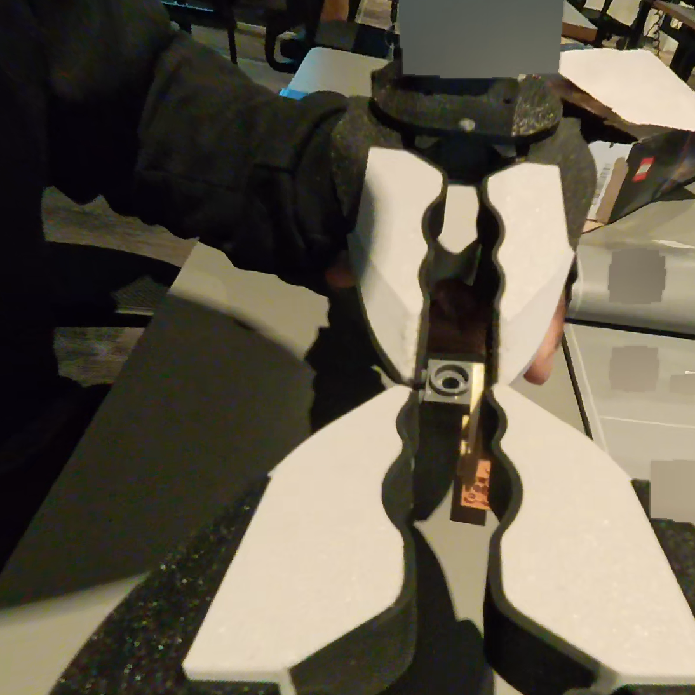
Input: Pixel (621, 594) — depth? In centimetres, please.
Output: 6.2 cm, roughly.
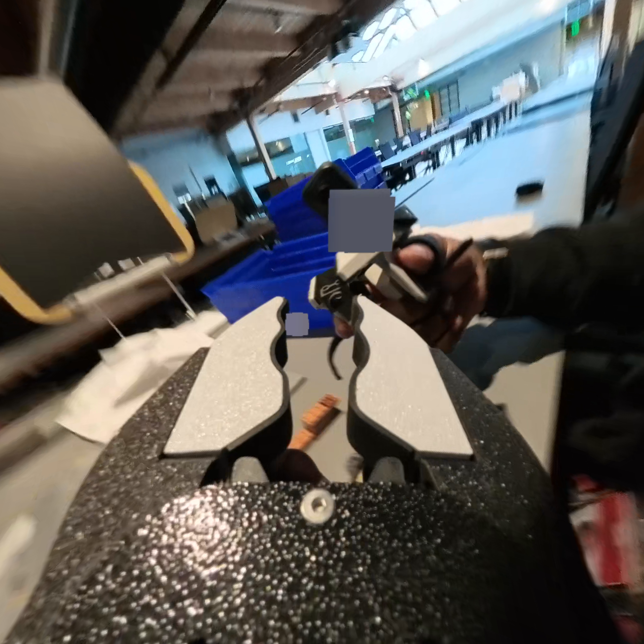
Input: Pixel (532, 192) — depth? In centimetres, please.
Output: 72.2 cm, roughly.
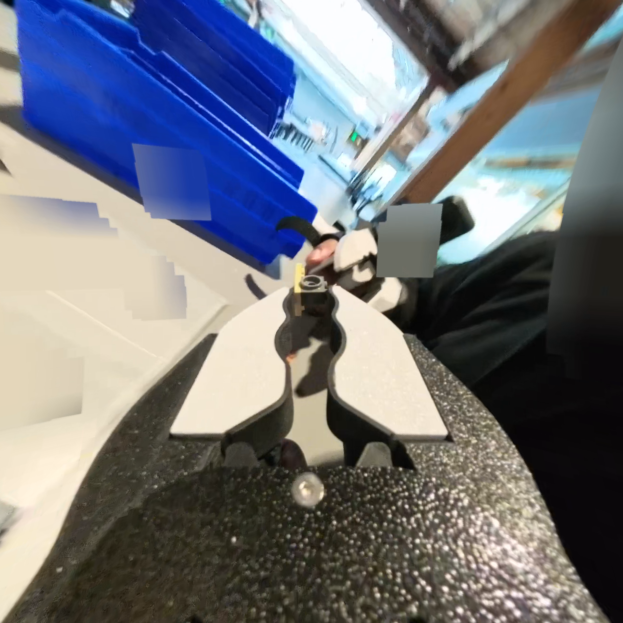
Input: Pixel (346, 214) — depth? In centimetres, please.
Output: 189.5 cm, roughly.
